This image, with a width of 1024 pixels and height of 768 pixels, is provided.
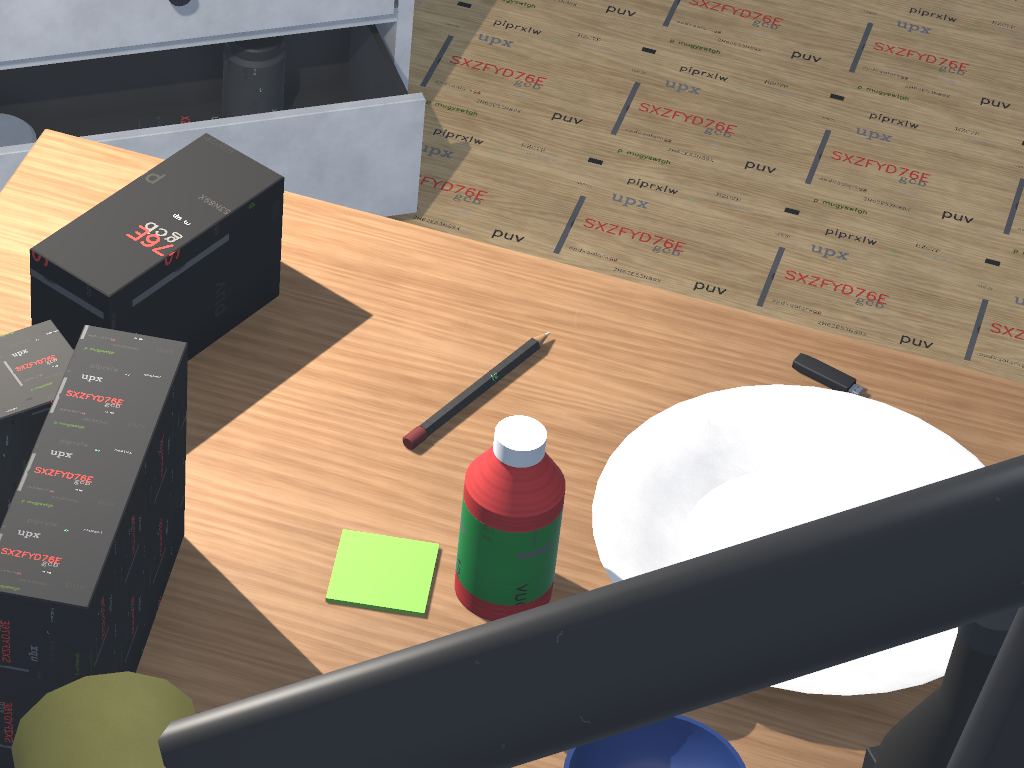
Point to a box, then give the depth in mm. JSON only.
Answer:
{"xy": [168, 251], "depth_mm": 1976}

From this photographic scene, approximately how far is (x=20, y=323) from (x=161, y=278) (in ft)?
0.445

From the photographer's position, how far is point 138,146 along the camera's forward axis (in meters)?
3.182

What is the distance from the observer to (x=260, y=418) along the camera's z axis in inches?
79.45

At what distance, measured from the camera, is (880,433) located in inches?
79.90

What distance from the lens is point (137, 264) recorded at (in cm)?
196.4

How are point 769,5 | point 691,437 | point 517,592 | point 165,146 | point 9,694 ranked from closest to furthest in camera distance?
point 9,694
point 517,592
point 691,437
point 165,146
point 769,5

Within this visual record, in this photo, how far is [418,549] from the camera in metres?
1.939

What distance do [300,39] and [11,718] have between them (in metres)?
1.799

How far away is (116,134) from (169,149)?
0.057m

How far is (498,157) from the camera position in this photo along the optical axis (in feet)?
11.381

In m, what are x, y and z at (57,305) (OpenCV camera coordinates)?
(-0.280, -0.048, 1.980)

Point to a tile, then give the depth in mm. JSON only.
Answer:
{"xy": [382, 573], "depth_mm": 1921}

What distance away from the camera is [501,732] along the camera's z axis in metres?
1.129

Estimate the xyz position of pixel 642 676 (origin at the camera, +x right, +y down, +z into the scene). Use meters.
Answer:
(0.046, 0.103, 1.129)

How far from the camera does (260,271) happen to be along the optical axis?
207.2cm

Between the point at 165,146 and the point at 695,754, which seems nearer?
the point at 695,754

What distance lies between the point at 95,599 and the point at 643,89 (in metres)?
1.980
